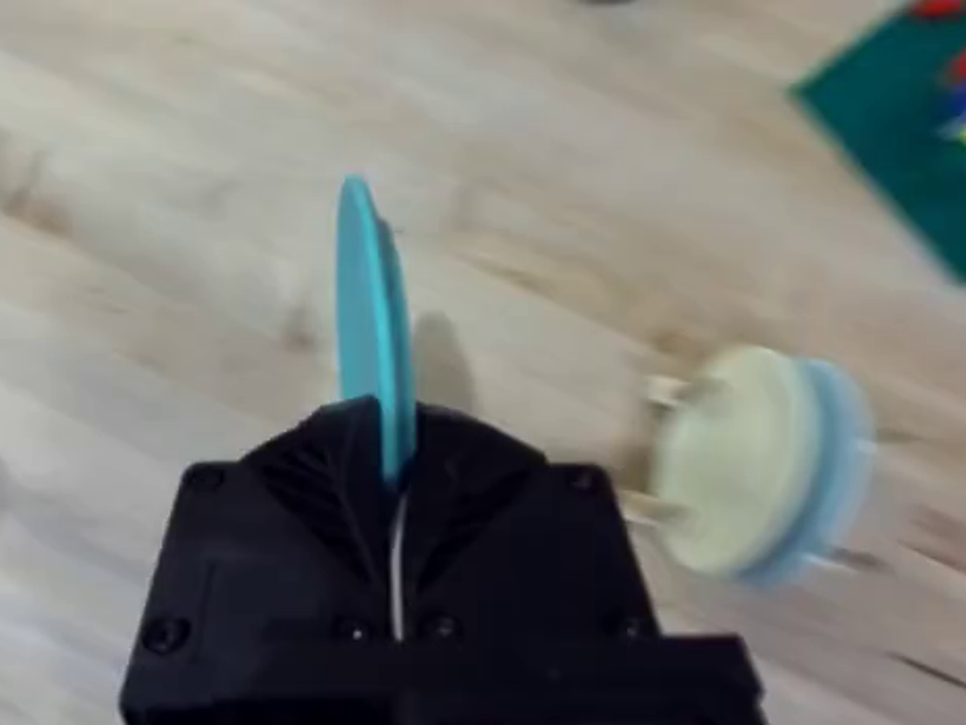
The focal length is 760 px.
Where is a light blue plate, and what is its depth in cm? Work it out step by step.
Location: (838, 491)
Edges: (790, 580), (847, 372)
Size in pixels = √((847 - 790)² + (580 - 372)²) = 216 px
Actual size ≈ 9.6 cm
Depth = focal length · actual size / size in pixels = 760 · 9.6 / 216 = 33.8 cm
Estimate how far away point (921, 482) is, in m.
0.435
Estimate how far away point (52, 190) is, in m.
0.467
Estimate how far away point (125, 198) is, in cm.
46.5
